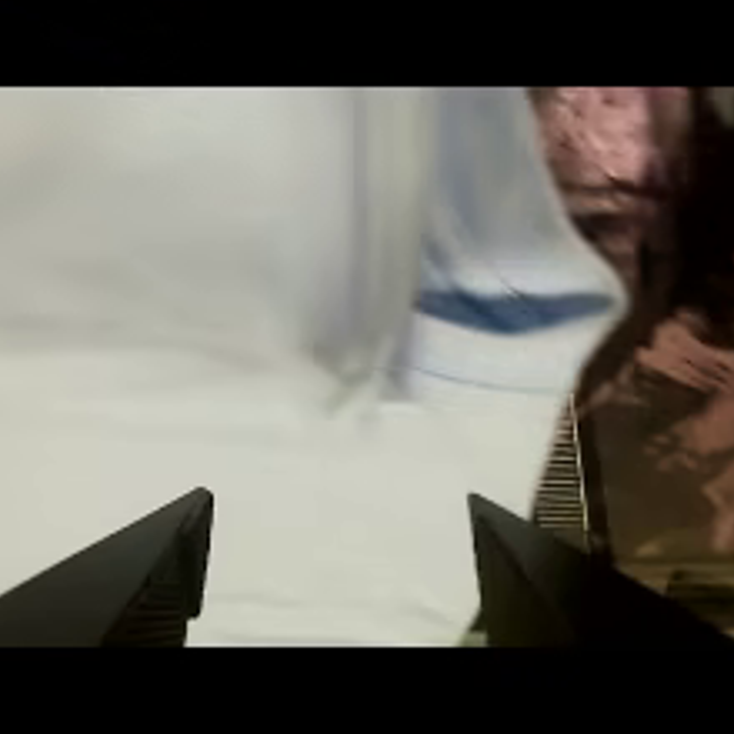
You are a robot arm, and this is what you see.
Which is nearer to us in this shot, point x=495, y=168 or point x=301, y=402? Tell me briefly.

Looking at point x=495, y=168 and point x=301, y=402, what sits nearer the lens is point x=495, y=168.

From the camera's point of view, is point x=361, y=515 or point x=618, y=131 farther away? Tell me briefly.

For point x=618, y=131 versus point x=361, y=515, the deeper object is point x=361, y=515.

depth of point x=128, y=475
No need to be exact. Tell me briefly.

The estimated depth of point x=128, y=475 from the camera is 12in.

